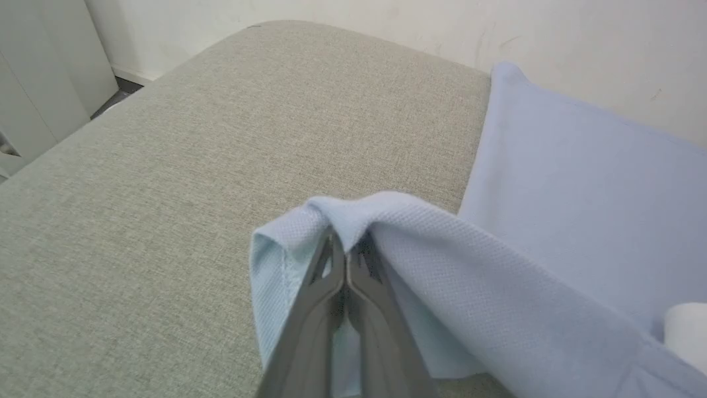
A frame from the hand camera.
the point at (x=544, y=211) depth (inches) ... 8.0
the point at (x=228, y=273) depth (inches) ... 6.5
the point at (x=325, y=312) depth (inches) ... 2.8
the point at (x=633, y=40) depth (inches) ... 16.3
